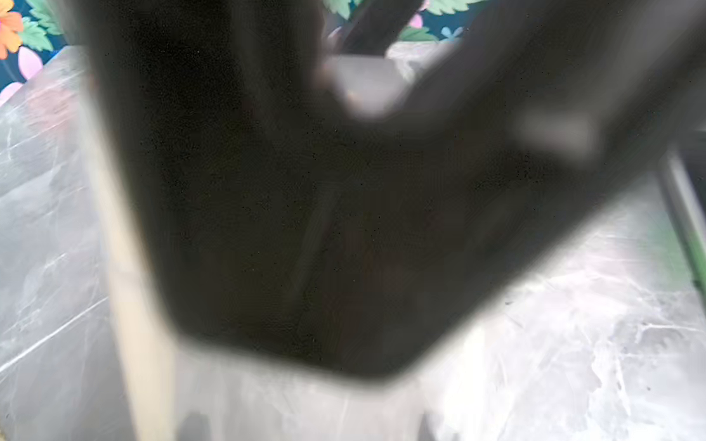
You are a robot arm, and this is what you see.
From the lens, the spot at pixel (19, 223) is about 38.2 cm away.
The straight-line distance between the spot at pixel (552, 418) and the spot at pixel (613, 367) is 4.9 cm.
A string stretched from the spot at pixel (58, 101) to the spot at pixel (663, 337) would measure 64.6 cm.
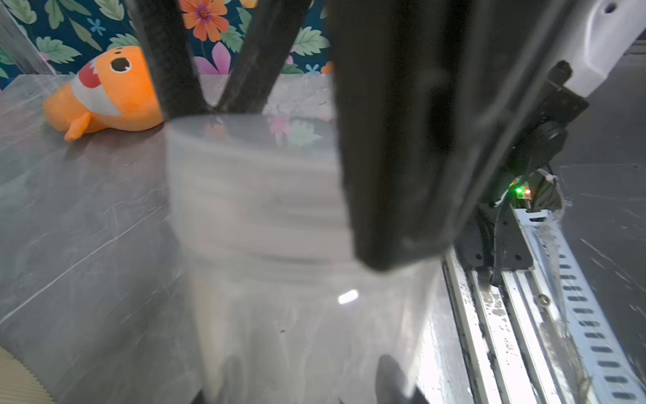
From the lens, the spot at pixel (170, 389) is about 23.1 cm away.
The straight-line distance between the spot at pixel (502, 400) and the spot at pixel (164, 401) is 28.9 cm.
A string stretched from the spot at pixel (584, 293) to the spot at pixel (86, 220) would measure 56.7 cm.
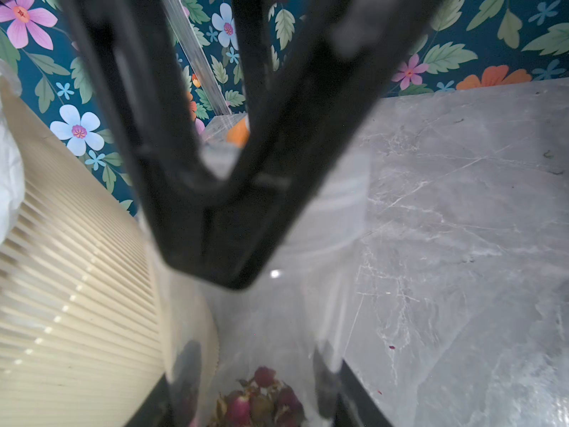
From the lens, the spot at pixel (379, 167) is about 39.1 cm away.
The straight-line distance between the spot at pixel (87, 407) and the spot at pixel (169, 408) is 18.7 cm.
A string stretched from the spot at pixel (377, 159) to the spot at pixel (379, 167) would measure 1.9 cm.
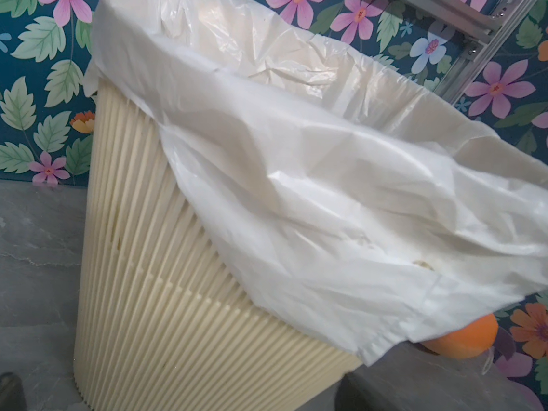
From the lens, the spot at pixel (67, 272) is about 34.0 cm away.
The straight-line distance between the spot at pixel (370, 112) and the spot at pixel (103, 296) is 28.3 cm.
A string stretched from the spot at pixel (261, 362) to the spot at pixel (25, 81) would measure 42.4 cm.
